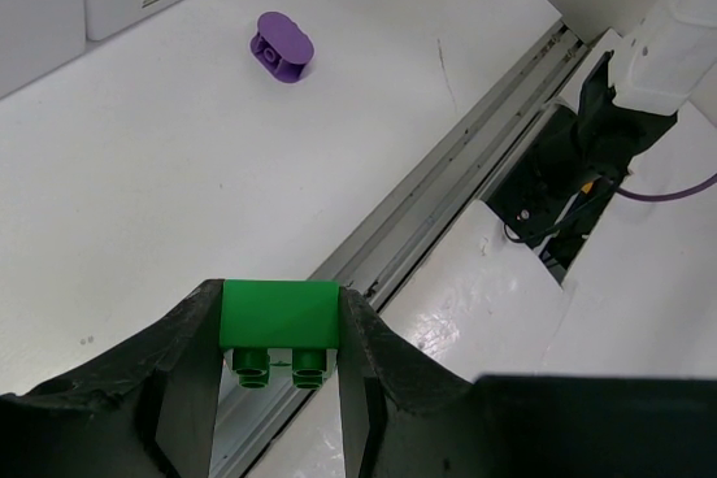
[request] In a NumPy image array indexed as img[row, col] with row 0 at the top, is the row index of the green lego at (279, 325) smaller than that of the purple lego at (282, 47)?
[reply] No
[request] If a radar at the camera scanned the scene, which of the purple lego at (282, 47) or the green lego at (279, 325) would give the longer echo delay?
[reply] The purple lego
